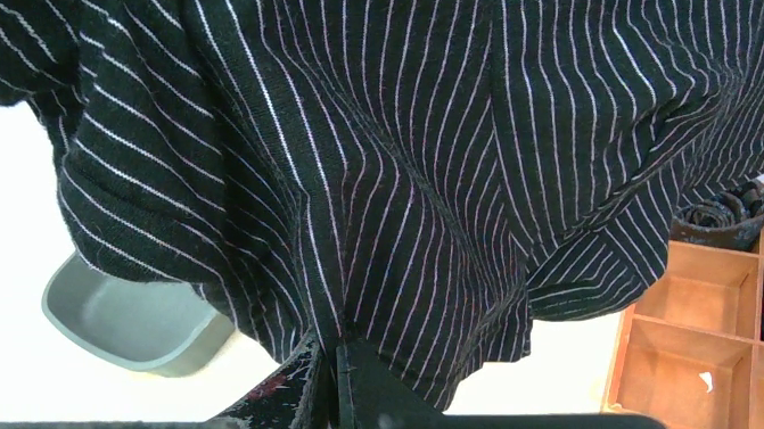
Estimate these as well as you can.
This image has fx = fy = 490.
Q: which way do i move the gripper sideways to get away from the cloth seen at (720, 223)? Answer in JSON.
A: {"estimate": "left"}
Q: Lateral alignment with the wooden compartment tray seen at (737, 389): which direction should the gripper move? Answer in JSON.
A: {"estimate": "right"}
Q: Would the gripper's fingertips pass the cloth seen at (720, 223) on a forward move of 7 inches? Answer in JSON.
A: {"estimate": false}
